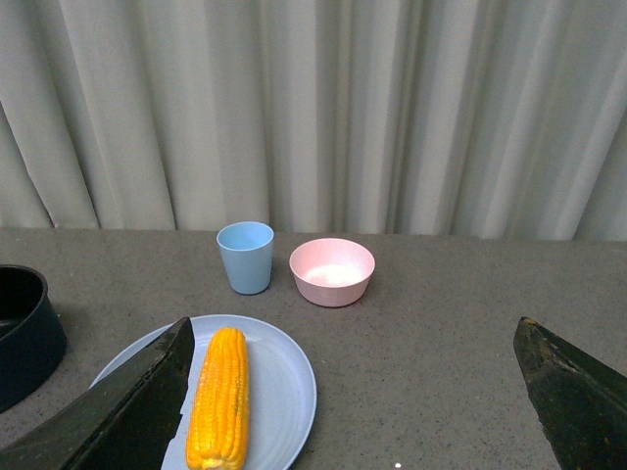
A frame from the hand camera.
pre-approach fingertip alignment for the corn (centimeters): 8.8 left; 22.8 down
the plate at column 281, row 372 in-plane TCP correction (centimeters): 4.4 left; 26.7 down
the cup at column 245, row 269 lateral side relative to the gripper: left
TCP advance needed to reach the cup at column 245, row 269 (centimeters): 35.7
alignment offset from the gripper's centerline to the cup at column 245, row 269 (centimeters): 10.1 left; 22.7 down
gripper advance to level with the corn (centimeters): 12.7
